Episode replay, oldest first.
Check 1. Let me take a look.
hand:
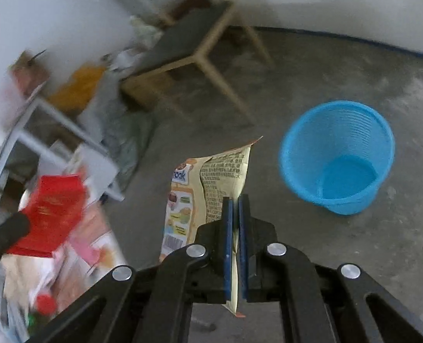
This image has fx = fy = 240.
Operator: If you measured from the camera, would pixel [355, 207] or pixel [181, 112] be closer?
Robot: Measured from the camera, the closer of pixel [355, 207] and pixel [181, 112] is pixel [355, 207].
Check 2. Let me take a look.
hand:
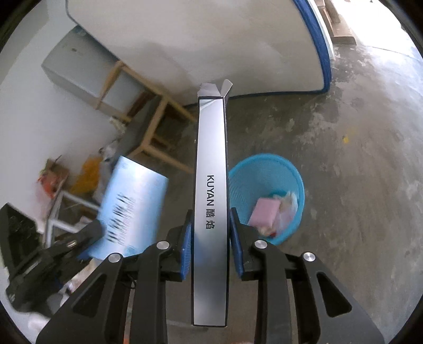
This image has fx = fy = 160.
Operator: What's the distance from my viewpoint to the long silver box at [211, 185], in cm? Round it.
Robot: The estimated depth of the long silver box at [211, 185] from the camera is 11 centimetres.
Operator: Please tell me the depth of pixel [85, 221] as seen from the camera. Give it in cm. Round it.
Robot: The depth of pixel [85, 221] is 129 centimetres.
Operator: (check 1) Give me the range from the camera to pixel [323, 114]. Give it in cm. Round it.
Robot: The depth of pixel [323, 114] is 52 centimetres.
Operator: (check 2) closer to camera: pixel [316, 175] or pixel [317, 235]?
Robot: Looking at pixel [316, 175] and pixel [317, 235], what sits nearer the lens is pixel [317, 235].
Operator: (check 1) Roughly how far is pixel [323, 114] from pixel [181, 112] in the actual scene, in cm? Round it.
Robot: The segment joining pixel [323, 114] and pixel [181, 112] has a length of 73 centimetres.
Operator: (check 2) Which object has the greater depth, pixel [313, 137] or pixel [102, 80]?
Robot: Of pixel [313, 137] and pixel [102, 80], the one with the larger depth is pixel [102, 80].
